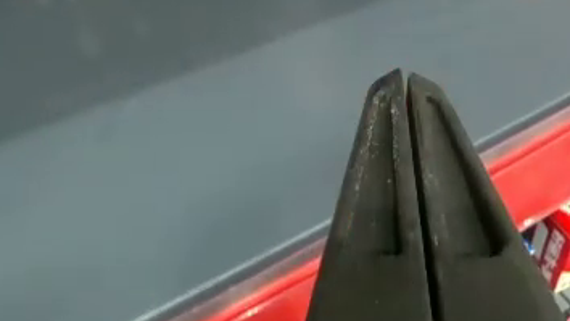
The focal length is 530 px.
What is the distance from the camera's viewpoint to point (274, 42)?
0.299 m

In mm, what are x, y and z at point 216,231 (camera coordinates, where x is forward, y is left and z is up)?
(227, 27, -28)

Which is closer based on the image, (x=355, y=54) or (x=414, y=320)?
(x=414, y=320)

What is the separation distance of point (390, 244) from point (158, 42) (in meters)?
0.264

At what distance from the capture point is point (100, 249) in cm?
23.1

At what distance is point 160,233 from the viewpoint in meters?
0.231

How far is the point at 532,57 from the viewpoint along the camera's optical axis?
0.261 meters

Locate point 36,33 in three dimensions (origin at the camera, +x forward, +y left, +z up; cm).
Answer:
(34.0, 14.6, 7.7)

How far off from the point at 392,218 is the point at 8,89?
282 millimetres

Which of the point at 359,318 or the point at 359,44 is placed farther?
the point at 359,44

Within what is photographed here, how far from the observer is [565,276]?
1.846 ft

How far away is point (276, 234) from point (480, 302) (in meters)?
0.157

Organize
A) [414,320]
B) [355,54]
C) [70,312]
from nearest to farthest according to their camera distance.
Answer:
[414,320] → [70,312] → [355,54]

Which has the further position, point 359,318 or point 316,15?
point 316,15

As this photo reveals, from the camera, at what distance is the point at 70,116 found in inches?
11.25

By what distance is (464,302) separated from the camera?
6.8 cm

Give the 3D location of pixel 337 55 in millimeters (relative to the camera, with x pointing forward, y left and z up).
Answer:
(284, -29, 56)

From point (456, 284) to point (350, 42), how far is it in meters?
0.235

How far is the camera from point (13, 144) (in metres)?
0.279

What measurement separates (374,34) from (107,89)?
0.145m

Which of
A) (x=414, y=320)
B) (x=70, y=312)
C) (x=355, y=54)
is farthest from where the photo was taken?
(x=355, y=54)

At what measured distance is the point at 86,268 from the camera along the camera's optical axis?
0.744ft

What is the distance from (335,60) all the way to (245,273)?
12.4 centimetres
